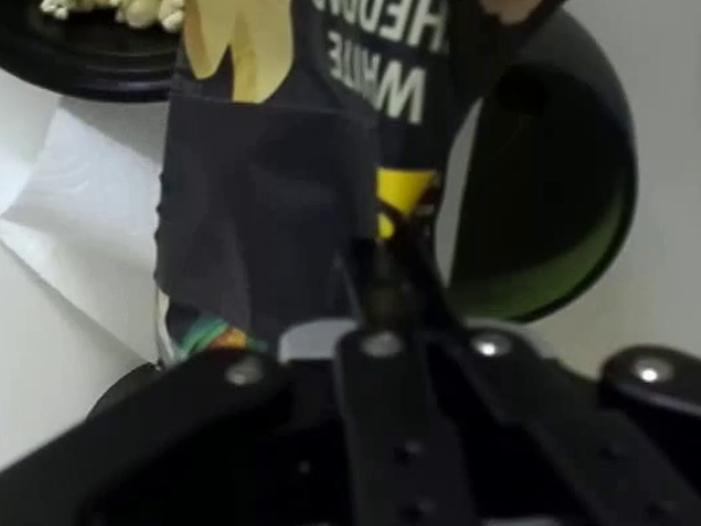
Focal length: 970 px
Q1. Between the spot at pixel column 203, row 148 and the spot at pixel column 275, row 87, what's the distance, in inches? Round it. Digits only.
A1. 1

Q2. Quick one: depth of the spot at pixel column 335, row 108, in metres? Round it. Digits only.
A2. 0.16

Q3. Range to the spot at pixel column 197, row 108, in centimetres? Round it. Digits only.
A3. 19

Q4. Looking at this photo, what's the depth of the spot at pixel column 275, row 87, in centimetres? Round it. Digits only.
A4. 17

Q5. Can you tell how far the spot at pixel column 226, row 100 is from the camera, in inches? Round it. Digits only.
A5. 7

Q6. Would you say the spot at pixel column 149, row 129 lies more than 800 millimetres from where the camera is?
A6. nope

